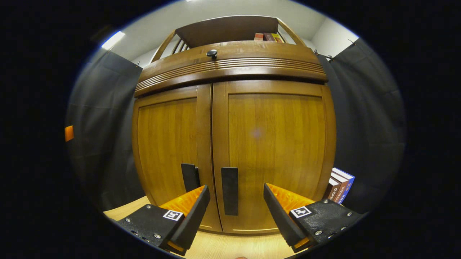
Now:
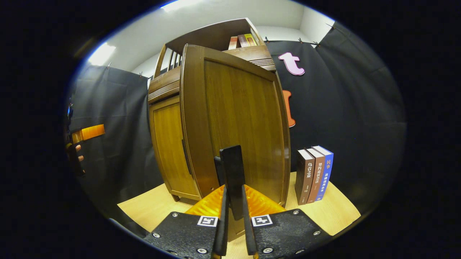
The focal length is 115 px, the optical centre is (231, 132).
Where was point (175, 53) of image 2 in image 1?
[183, 41]
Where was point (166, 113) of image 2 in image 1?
[157, 113]
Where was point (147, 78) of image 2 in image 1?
[142, 69]
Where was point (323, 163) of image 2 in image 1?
[345, 186]
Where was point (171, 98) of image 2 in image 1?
[167, 91]
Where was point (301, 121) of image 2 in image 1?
hidden
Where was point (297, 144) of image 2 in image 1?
hidden
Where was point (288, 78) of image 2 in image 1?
hidden
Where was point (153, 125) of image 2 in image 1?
[136, 128]
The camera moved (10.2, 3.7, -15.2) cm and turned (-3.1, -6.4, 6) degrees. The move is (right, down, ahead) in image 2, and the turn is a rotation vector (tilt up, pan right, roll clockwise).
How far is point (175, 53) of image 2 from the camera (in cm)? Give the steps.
Same point in image 1: (183, 41)
Lens distortion: too large to triangulate
Estimated depth: about 65.5 cm
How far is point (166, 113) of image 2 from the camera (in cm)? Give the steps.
Same point in image 1: (157, 113)
Lens distortion: too large to triangulate
Estimated depth: about 44.5 cm
